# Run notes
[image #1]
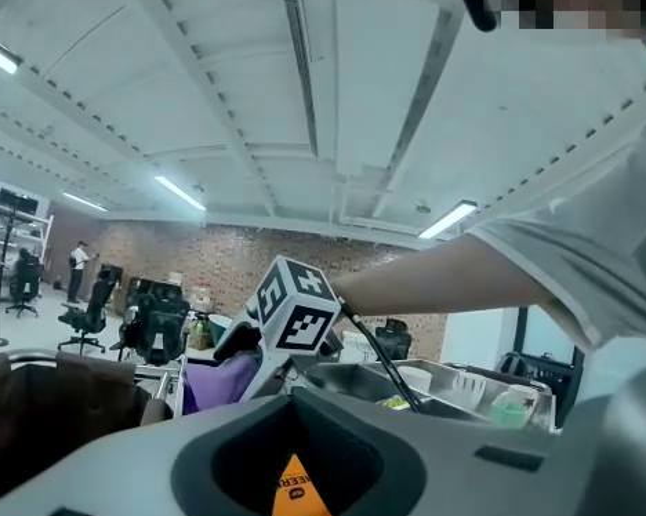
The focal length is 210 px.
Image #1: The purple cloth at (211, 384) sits 0.21 m from the camera.
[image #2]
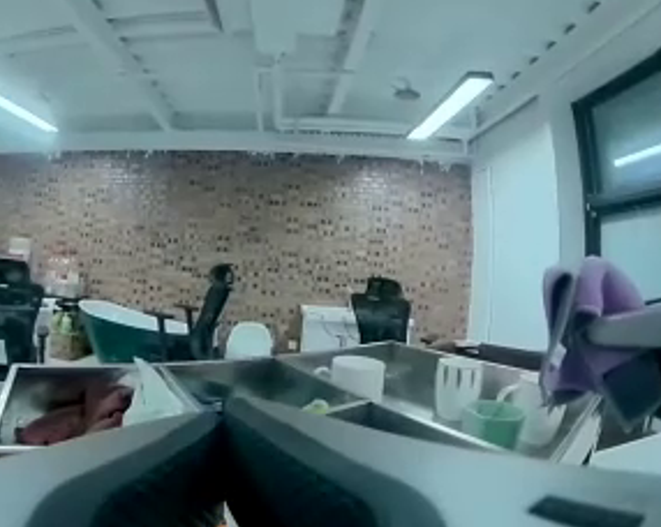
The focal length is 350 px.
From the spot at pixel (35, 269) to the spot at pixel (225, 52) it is 3.28 m.
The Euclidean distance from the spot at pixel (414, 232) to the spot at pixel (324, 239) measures 1.00 m.
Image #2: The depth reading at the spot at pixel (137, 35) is 2.02 m.
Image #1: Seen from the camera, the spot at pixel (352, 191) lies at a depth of 3.03 m.
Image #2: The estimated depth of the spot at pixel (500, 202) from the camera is 3.48 m.
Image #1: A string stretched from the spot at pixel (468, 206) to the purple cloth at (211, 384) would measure 2.70 m.
